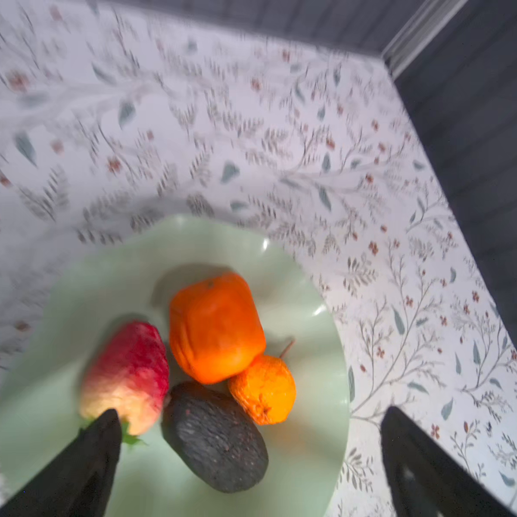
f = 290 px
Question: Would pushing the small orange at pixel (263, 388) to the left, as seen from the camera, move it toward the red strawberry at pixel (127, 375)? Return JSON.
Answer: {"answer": "yes"}

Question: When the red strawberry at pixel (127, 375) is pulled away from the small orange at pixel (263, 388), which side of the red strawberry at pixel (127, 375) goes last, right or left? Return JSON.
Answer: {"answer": "right"}

